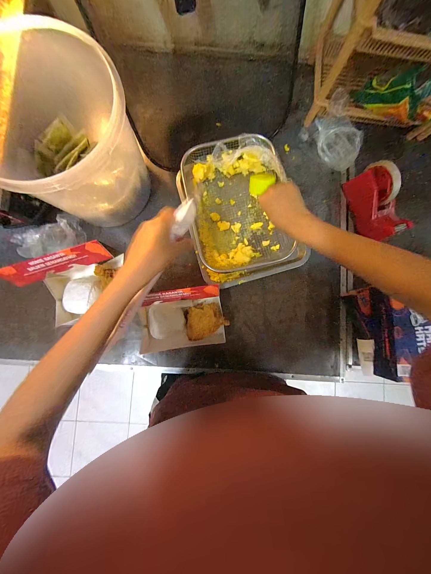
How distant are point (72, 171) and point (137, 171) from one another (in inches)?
6.24

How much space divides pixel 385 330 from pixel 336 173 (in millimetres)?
377

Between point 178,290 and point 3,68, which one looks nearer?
point 178,290

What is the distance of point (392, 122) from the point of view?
1.550 feet

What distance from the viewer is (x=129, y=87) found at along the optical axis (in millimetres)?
564

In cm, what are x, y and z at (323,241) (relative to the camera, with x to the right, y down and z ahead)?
(16.7, -7.2, 33.2)

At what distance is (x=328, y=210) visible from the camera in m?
0.530

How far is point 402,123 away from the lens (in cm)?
46.5

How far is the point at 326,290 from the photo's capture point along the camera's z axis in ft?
1.643

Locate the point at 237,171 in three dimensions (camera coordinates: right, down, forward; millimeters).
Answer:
(52, -280, 517)

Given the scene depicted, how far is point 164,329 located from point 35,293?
31.5cm

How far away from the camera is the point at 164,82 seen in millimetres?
584

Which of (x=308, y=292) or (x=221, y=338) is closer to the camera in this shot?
(x=221, y=338)

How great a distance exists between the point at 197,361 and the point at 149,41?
0.779 meters

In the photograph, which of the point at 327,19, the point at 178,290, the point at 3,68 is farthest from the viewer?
the point at 327,19

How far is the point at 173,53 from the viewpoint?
0.548m

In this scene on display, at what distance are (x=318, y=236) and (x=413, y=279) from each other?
5.14 inches

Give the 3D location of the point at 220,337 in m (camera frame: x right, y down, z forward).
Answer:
(0.010, 0.104, 0.442)

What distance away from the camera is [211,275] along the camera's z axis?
19.54 inches

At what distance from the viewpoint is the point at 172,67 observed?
56.8 centimetres

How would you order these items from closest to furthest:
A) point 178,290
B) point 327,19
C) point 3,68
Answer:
point 178,290 < point 3,68 < point 327,19

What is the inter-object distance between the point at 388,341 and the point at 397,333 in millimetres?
24
